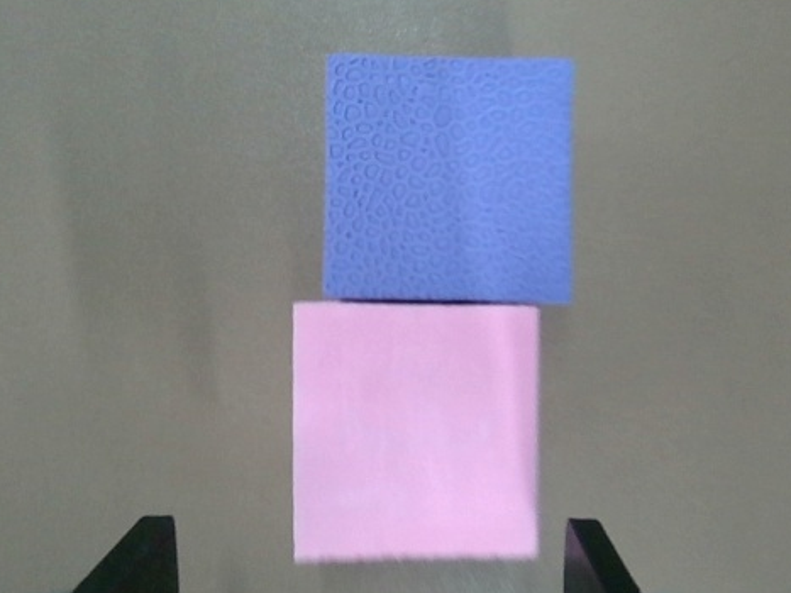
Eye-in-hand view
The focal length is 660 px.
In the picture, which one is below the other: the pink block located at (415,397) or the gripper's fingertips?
The gripper's fingertips.
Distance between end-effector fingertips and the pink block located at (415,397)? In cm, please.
4.3 cm.
